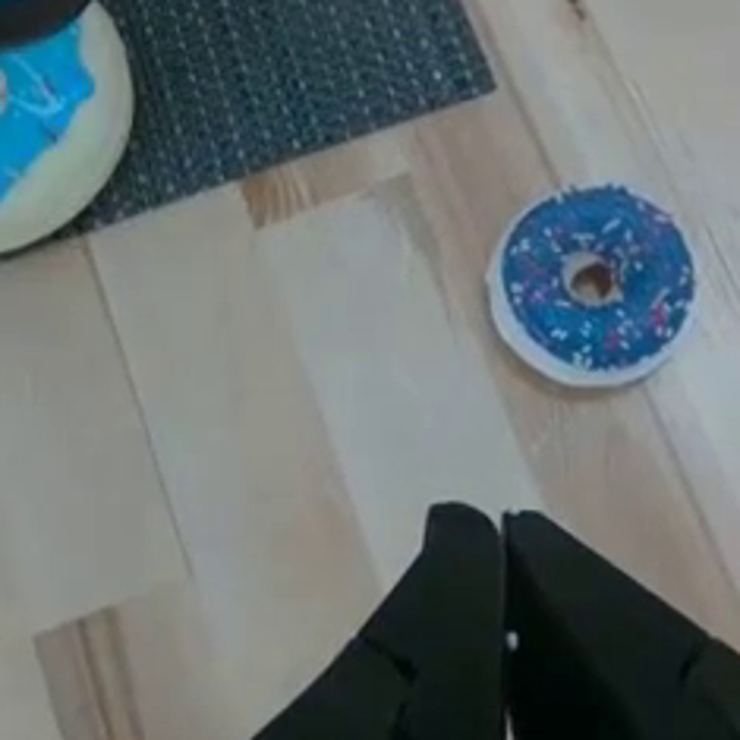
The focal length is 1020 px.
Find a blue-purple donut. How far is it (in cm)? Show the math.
Pixel: (590, 272)
Edges: (489, 286), (694, 286)
Span in the image = 694 - 489 = 205 px
Physical span ≈ 4.8 cm
Distance = focal length · physical span / span in the image = 1020 · 4.8 / 205 = 23.9 cm
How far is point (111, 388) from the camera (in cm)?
26.7
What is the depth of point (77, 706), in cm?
25.1
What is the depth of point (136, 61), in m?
0.285
